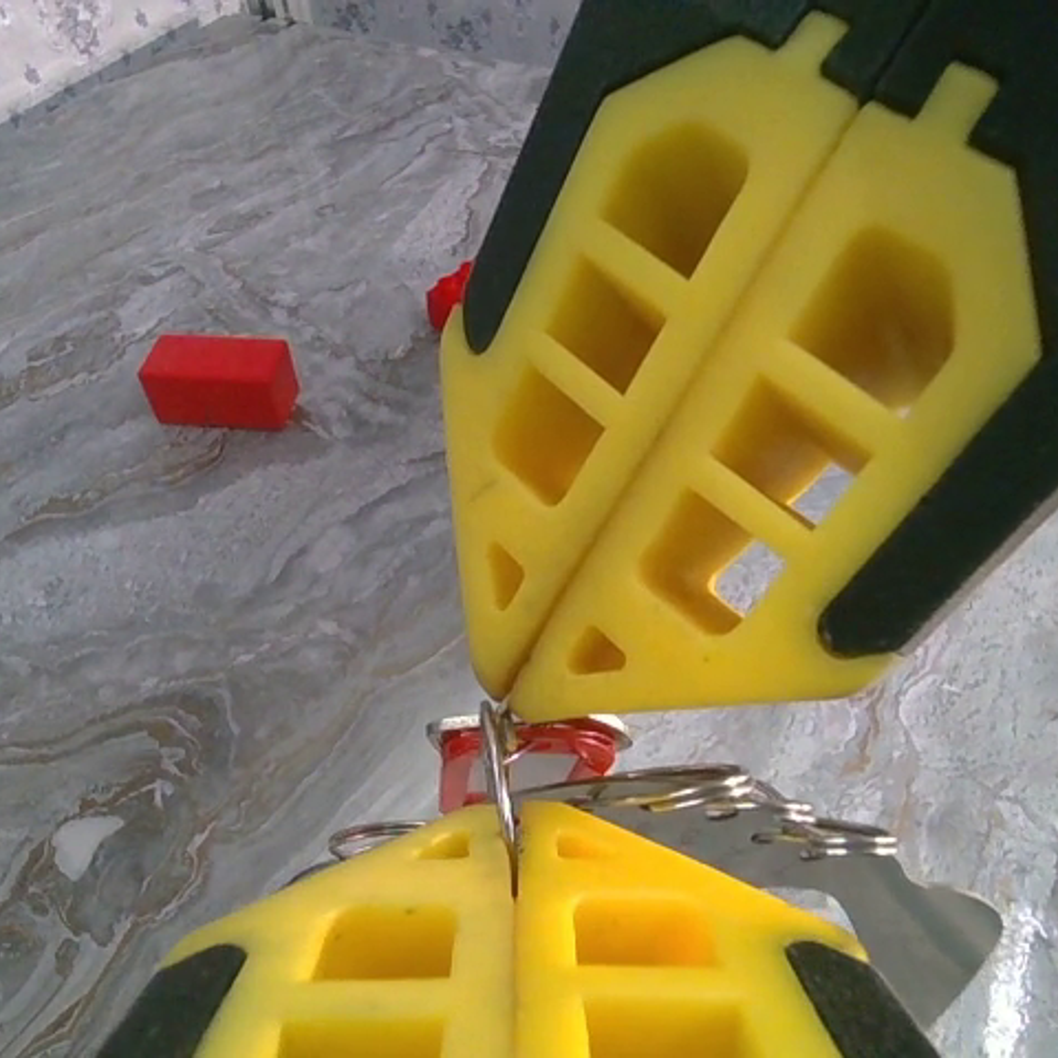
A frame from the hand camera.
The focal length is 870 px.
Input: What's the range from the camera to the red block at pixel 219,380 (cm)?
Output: About 36.8 cm
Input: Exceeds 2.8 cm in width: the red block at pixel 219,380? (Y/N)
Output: Y
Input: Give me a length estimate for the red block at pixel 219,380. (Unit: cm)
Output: About 6.7 cm
